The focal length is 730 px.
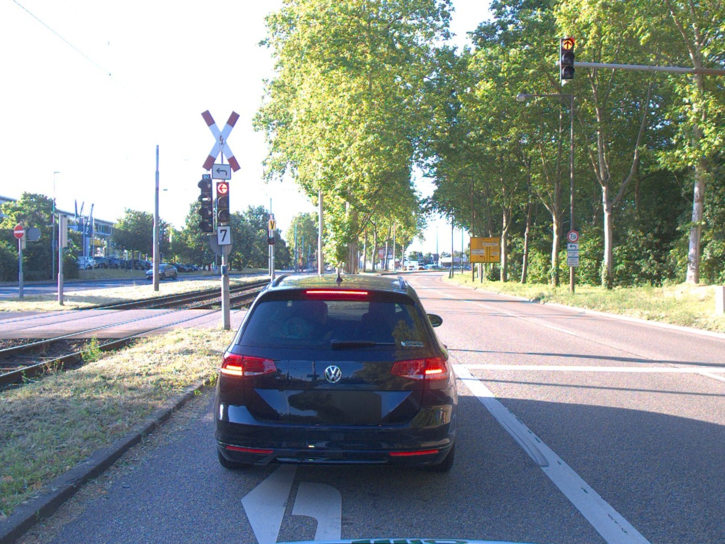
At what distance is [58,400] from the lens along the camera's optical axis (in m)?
7.79

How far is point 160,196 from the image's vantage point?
140ft

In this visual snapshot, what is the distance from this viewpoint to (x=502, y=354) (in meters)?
13.3

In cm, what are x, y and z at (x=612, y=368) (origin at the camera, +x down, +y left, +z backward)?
(148, -402, -1170)

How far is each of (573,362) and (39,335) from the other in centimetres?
1136

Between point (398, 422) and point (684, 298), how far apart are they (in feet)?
80.3

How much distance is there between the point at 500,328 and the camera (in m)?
19.5

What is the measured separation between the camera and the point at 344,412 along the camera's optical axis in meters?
4.72

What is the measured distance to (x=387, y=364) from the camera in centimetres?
472

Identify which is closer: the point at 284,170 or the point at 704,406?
the point at 704,406

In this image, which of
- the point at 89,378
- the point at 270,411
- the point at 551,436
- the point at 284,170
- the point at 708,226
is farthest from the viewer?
the point at 284,170

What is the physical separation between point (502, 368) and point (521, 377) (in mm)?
812

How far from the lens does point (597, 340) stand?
54.4 ft

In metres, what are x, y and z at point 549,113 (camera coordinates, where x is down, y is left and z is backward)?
(-11.40, -14.07, -54.84)

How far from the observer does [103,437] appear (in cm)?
616

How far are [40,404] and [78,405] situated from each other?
70 centimetres

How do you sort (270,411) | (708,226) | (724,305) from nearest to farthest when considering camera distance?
(270,411)
(724,305)
(708,226)

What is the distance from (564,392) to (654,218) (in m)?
44.3

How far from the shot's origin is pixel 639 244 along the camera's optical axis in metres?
50.1

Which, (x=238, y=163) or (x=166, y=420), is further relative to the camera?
(x=238, y=163)

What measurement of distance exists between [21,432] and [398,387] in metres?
3.54

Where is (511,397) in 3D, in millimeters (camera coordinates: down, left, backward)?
(1474, -1840, -8993)

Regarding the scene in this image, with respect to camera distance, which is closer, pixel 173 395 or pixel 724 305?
pixel 173 395
